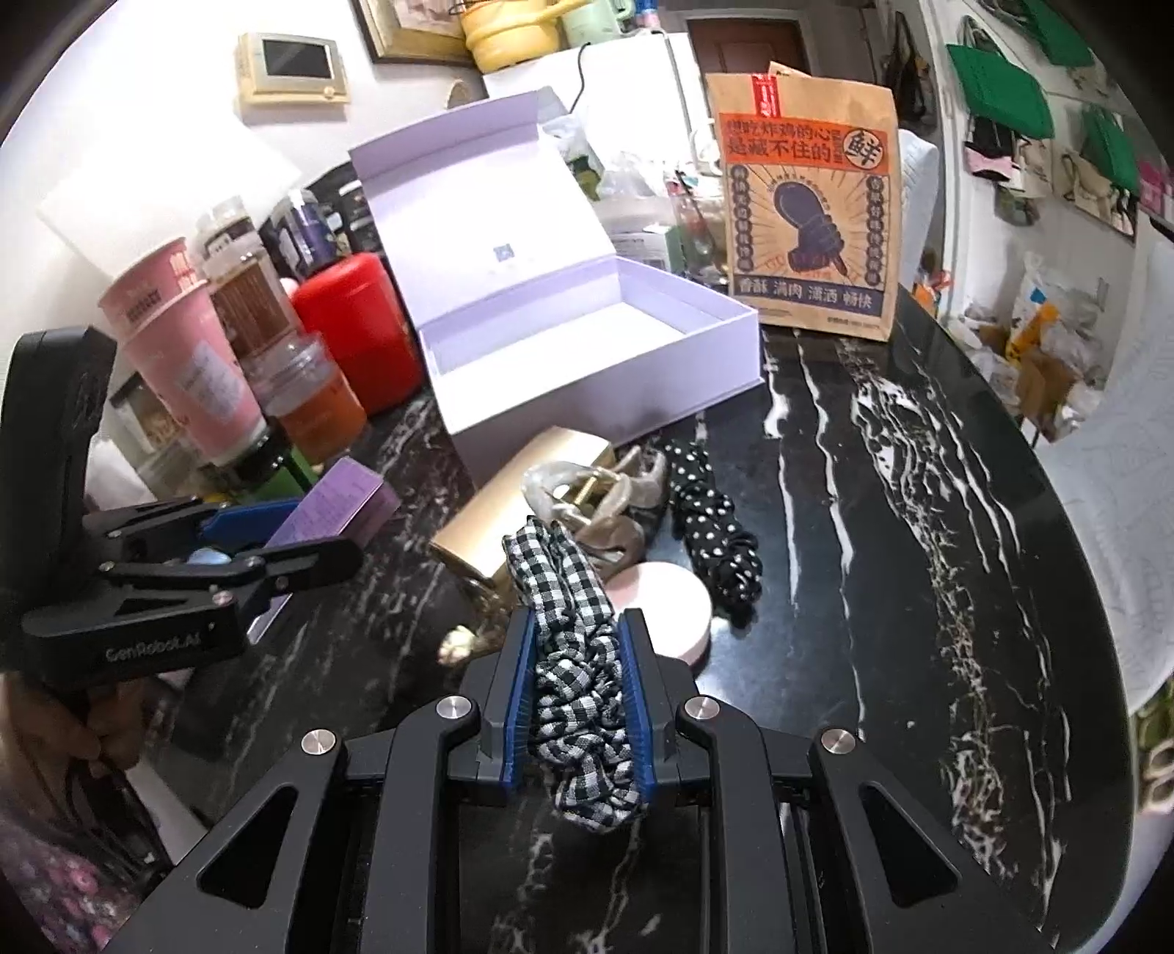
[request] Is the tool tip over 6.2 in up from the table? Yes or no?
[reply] No.
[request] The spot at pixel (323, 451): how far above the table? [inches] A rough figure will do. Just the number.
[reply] 1
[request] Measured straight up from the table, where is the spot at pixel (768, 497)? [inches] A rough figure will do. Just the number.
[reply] 0
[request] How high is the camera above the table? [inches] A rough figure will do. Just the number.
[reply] 7
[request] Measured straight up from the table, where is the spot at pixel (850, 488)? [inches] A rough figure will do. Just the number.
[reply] 0
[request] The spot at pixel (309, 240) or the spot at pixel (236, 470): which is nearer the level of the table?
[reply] spot at pixel (236, 470)
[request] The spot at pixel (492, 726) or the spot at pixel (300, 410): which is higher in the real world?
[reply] spot at pixel (492, 726)
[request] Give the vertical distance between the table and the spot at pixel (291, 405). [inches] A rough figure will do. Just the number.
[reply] 3
